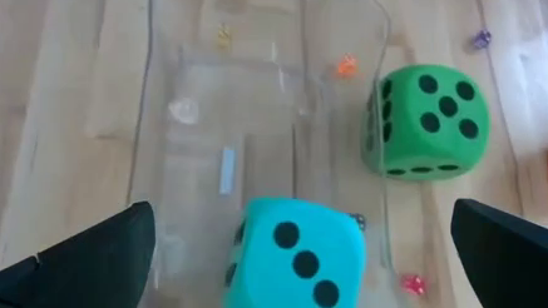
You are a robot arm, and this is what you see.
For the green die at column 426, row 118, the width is 9.8cm.
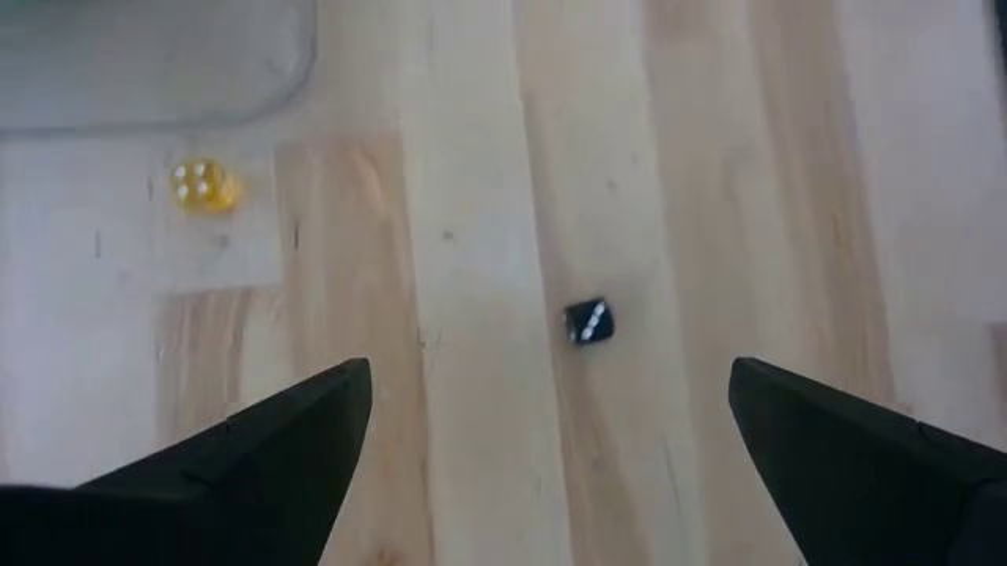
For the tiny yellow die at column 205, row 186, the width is 2.1cm.
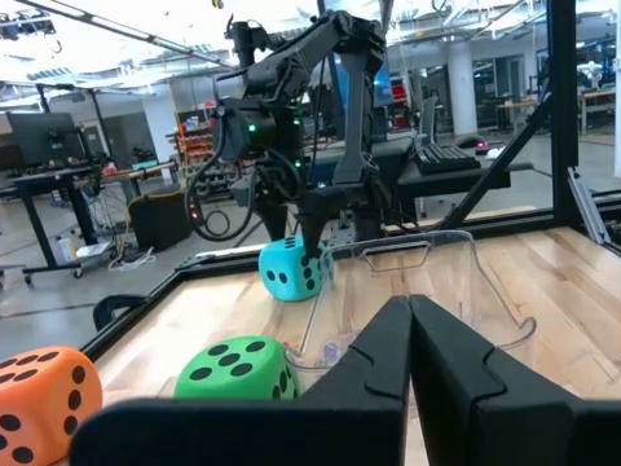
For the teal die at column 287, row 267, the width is 9.0cm.
